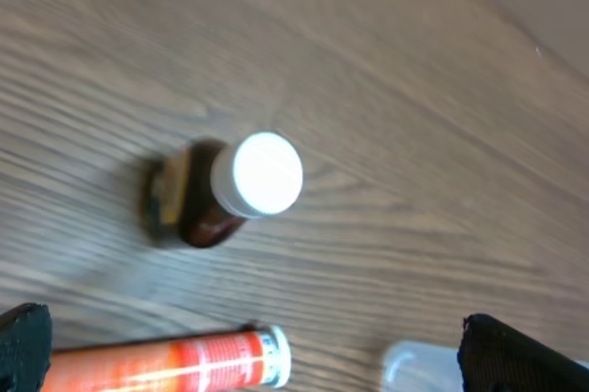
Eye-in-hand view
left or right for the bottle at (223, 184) left
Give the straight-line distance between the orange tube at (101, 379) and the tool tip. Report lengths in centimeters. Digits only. 13.6
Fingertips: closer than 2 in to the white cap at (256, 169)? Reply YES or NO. NO.
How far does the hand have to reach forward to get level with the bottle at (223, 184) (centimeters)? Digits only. 6.7
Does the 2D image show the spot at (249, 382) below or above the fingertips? Below.
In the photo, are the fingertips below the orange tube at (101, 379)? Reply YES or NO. NO.
